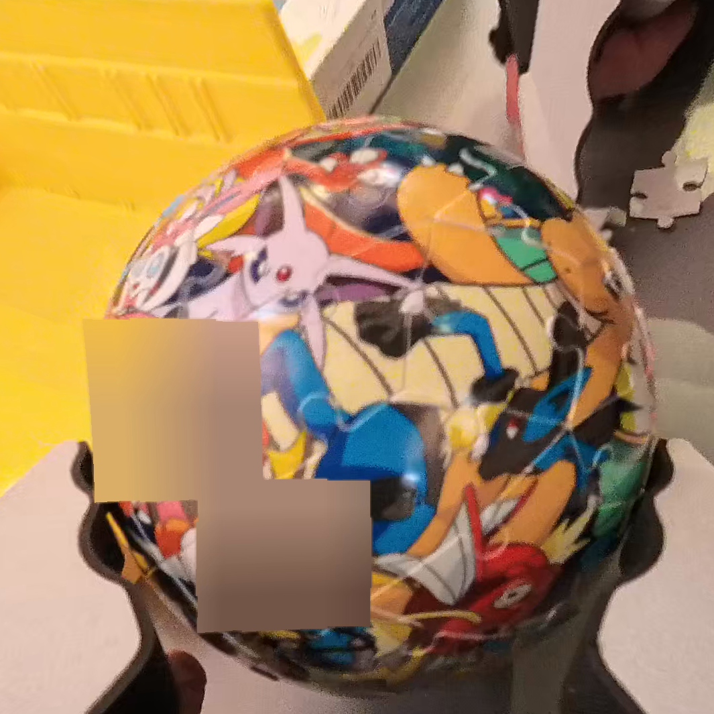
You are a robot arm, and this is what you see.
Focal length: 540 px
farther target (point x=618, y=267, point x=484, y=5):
Point x=484, y=5
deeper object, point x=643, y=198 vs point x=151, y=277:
Point x=643, y=198
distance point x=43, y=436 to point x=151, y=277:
20.1 centimetres
